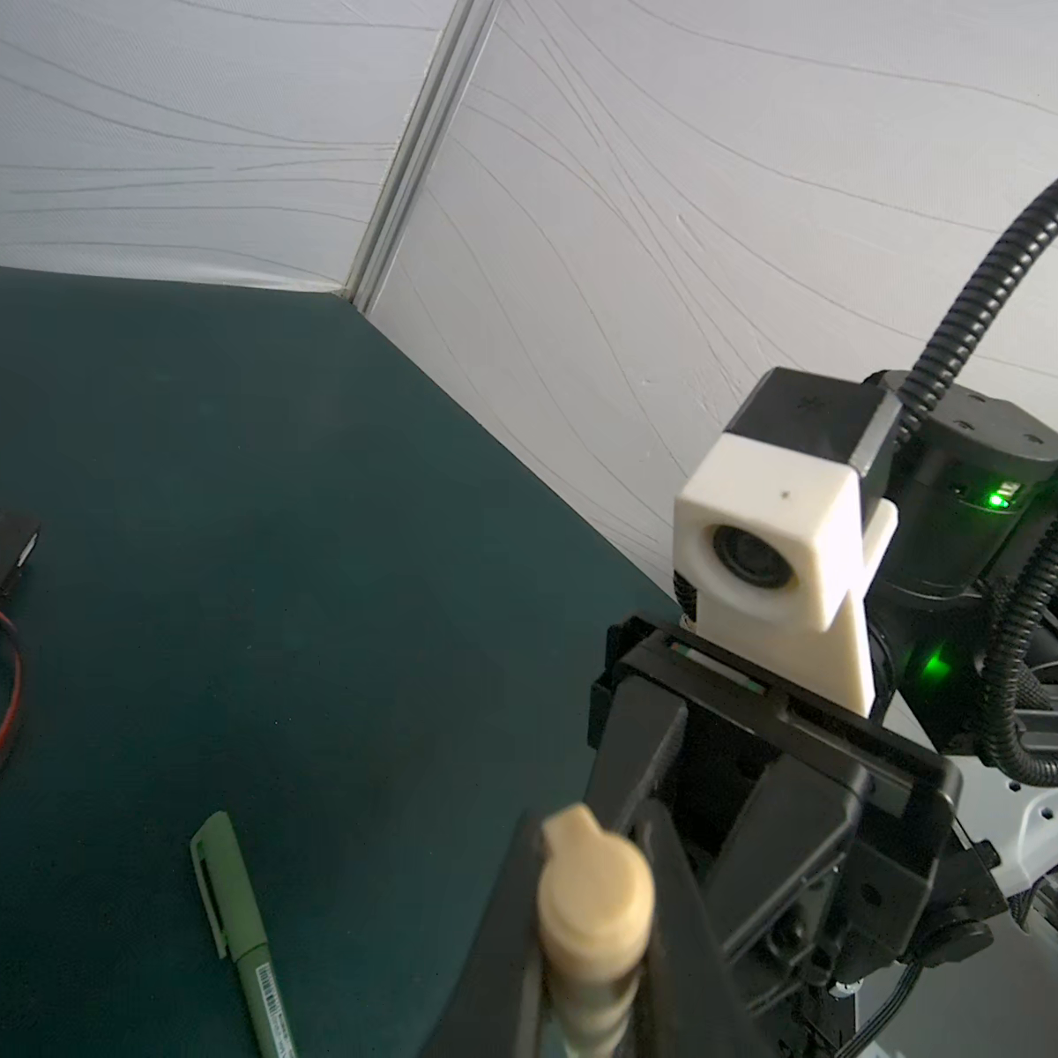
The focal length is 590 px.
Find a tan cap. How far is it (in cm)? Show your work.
Location: (596, 875)
Edges: (538, 889), (654, 898)
Span in pixels = √((654 - 538)² + (898 - 889)²) = 116 px
True span ≈ 1.3 cm
Distance from the camera = focal length × true span / span in pixels = 590 × 1.3 / 116 = 6.6 cm
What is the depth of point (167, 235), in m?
0.57
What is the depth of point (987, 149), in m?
0.53
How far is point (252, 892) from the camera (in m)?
0.26
